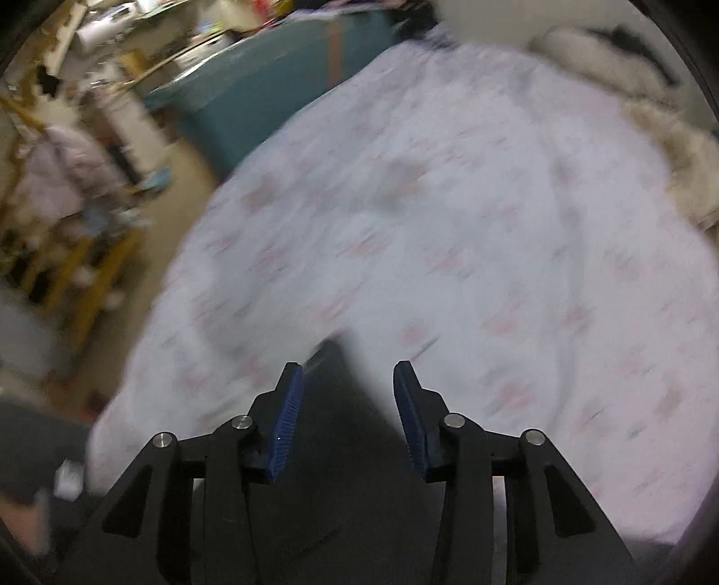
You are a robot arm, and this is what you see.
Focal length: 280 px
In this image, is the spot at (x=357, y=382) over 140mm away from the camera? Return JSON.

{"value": true}

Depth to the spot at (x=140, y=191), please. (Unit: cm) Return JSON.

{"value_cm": 134.0}

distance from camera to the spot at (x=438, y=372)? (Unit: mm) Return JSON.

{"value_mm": 216}

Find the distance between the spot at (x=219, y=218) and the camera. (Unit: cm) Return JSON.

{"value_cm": 35.1}

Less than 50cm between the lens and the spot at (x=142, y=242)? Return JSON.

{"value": false}

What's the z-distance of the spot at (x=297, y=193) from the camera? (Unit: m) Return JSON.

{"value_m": 0.343}

